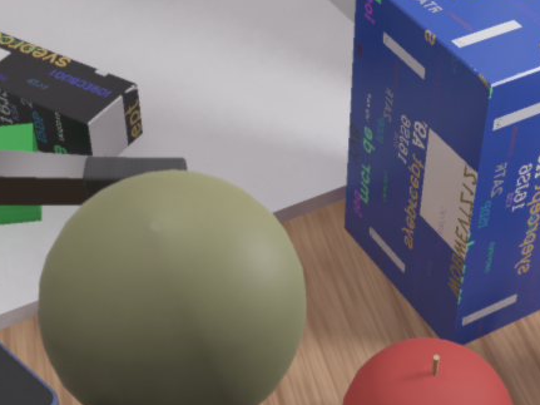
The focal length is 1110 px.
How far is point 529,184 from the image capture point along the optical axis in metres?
0.503

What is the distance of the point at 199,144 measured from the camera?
2.183ft

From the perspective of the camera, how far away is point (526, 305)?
568mm

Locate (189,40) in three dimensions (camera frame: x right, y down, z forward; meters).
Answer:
(-0.054, -0.108, 0.747)

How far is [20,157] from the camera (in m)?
0.258

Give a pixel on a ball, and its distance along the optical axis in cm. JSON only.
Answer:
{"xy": [172, 301], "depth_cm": 21.1}

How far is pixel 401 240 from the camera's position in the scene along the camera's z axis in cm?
56.5

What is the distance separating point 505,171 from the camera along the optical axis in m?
0.488

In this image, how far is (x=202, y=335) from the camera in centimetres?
21.3

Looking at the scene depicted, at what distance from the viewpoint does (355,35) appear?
0.537 meters

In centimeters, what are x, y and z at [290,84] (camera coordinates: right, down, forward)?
(1.3, -7.5, 71.0)
